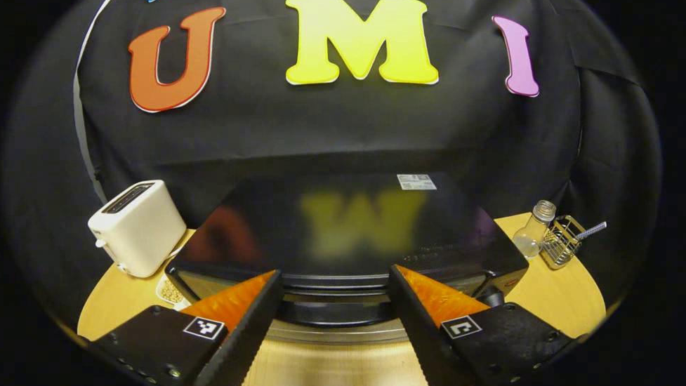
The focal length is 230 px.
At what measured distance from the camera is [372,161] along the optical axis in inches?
18.18

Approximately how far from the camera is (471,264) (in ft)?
0.458

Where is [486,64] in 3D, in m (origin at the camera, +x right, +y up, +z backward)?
(0.353, 0.345, -0.375)

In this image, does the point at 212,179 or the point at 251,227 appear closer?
the point at 251,227

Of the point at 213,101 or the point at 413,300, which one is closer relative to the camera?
the point at 413,300

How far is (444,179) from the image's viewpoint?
278mm

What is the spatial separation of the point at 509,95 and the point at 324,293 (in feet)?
2.069

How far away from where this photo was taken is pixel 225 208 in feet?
0.716

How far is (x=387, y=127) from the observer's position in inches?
17.20

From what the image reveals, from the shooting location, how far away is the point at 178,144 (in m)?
0.393

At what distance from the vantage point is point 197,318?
0.065m

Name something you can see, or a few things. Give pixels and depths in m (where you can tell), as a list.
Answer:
- small glass bottle [533, 238]
- white toaster [137, 227]
- electric oven [347, 225]: 0.193 m
- wire basket [562, 241]
- wooden table [551, 289]

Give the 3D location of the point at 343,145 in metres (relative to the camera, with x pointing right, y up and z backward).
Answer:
(0.000, 0.109, -0.445)

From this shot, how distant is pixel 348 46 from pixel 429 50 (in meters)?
0.181

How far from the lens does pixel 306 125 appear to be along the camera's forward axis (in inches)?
16.60

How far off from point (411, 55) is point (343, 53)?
14.8cm

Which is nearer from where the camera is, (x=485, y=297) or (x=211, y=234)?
(x=485, y=297)

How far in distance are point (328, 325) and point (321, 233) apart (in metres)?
0.085
